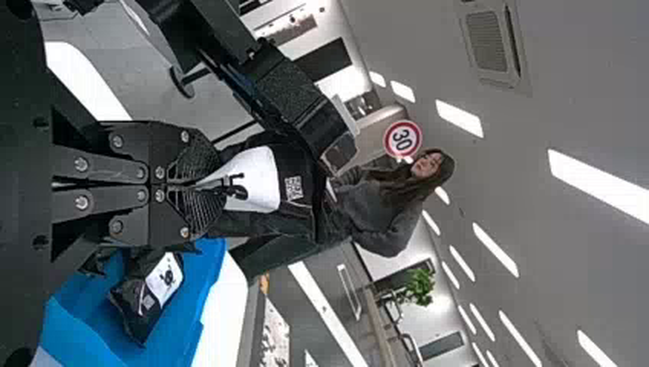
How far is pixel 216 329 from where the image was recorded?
0.595 meters

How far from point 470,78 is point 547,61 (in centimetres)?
118.4

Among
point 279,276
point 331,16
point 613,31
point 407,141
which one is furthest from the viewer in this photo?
point 331,16

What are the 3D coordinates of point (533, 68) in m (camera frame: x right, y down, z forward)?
(1.628, -0.912, 2.627)

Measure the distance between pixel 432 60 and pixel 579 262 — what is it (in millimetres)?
2840

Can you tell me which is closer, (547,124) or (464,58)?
(547,124)

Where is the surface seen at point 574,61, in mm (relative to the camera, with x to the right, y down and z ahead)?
(1660, -815, 2224)

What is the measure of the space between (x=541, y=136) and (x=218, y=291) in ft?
10.190

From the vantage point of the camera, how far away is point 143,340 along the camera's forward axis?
0.401m

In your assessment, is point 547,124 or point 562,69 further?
point 547,124

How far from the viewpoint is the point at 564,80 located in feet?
7.789

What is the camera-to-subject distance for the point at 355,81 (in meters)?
7.710

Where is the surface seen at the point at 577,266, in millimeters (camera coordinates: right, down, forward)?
(2436, 830, 3224)

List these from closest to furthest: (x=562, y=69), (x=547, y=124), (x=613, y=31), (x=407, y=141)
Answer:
(x=613, y=31)
(x=562, y=69)
(x=547, y=124)
(x=407, y=141)

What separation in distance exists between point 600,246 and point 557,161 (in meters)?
0.829

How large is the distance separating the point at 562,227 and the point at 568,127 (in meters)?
1.153

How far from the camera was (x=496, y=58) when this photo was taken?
9.846 ft

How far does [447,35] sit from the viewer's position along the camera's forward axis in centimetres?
367.5

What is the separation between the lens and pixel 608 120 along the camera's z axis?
2.157 metres

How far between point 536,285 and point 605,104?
2854 millimetres

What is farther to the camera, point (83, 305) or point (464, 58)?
point (464, 58)

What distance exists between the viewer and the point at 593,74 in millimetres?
2135

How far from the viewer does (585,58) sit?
214.0 cm
